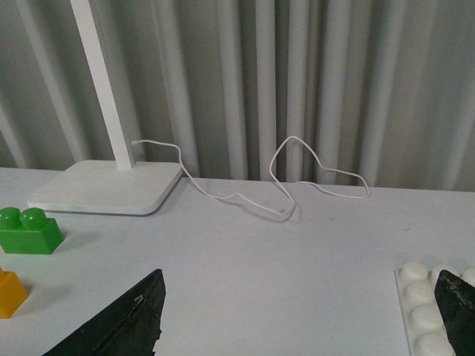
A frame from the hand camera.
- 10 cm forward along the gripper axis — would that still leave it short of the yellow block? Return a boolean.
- True
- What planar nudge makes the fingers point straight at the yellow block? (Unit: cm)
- 27.5 cm left; 18.7 cm down.
